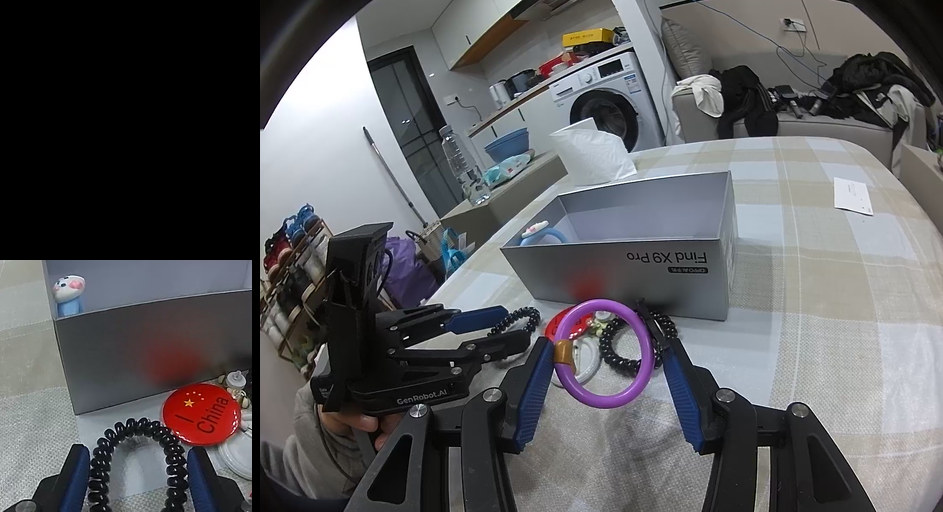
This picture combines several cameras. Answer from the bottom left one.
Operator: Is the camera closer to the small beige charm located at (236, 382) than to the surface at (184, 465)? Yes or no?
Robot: No
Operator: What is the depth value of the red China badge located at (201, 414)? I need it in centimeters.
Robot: 14.2 cm
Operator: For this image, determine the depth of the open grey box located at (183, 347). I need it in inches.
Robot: 5.5 in
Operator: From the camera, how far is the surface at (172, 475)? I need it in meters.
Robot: 0.127 m
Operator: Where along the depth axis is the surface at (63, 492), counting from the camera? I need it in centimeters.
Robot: 8.5 cm
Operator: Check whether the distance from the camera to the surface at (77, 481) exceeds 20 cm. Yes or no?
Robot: No
